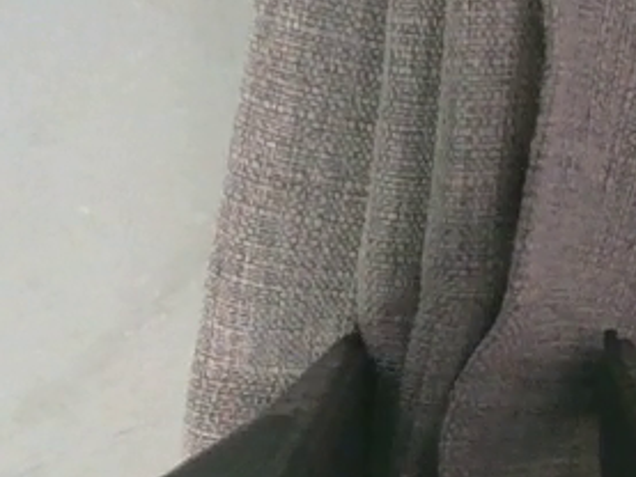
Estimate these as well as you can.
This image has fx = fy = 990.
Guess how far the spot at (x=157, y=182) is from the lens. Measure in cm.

15 cm.

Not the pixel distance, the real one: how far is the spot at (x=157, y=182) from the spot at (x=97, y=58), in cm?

2 cm.

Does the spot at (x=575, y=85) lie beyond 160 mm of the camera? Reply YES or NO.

NO.

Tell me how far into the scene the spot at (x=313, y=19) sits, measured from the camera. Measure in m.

0.13 m.

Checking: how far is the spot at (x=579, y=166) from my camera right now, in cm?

13 cm.

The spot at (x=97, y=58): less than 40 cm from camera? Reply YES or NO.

YES.

